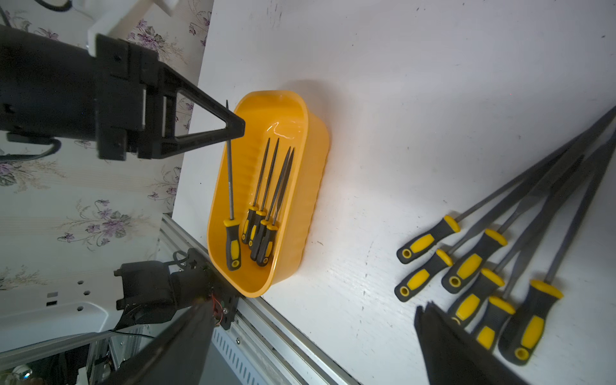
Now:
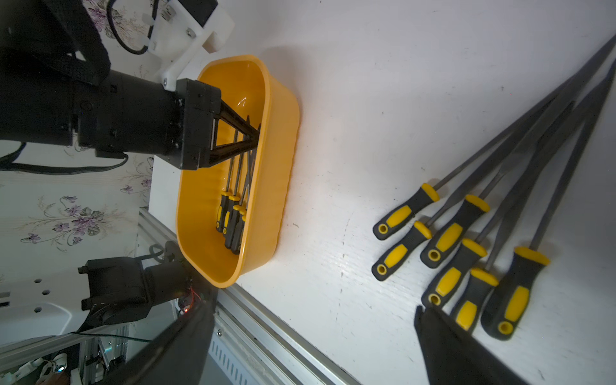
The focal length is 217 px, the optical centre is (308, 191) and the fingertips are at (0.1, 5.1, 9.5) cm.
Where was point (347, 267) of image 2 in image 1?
[369, 286]
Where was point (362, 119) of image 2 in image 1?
[388, 152]
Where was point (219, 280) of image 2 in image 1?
[249, 290]
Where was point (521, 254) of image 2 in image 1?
[536, 287]
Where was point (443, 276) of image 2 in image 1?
[463, 301]
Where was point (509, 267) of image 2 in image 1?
[525, 298]
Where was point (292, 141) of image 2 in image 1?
[320, 165]
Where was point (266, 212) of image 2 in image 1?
[295, 229]
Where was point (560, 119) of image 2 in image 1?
[571, 170]
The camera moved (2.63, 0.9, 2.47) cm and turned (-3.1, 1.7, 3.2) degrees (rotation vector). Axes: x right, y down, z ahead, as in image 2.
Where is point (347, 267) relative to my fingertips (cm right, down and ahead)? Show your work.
Same point in image 1: (369, 286)
Lens distortion: small
Corrected for the turn = (369, 286) rotated by (3.1, -1.7, -3.2) degrees = (366, 268)
Disparity in x = 366 − 347 = 19 px
Pixels from centre = 366 − 308 = 58 px
Depth = (focal length × move right − pixels from centre × move ahead) ÷ disparity = (217 × 2.63 − 58 × 2.47) ÷ 19 = (570.71 − 143.26) ÷ 19 = 427.45 ÷ 19 = 22.5 cm
Right of the camera ≈ 4.0 cm
Down from the camera ≈ 7.4 cm
Offset = (right, down, depth) − fingertips = (4.0, 7.4, 22.5) − (0.1, 5.1, 9.5) = (3.9, 2.3, 13.0) cm
Is that point where the fingertips would close? no
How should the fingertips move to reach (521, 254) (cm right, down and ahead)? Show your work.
Same point in image 1: (536, 287)
Lens distortion: small
Corrected for the turn = (536, 287) rotated by (3.1, -1.7, -3.2) degrees = (523, 259)
Disparity in y = 259 − 254 = 5 px, too small to triangulate
Depth ≈ 14.2 cm
Right of the camera ≈ 14.0 cm
Down from the camera ≈ 3.9 cm
Offset = (right, down, depth) − fingertips = (14.0, 3.9, 14.2) − (0.1, 5.1, 9.5) = (13.9, -1.2, 4.7) cm
Is that point where the fingertips would close? no
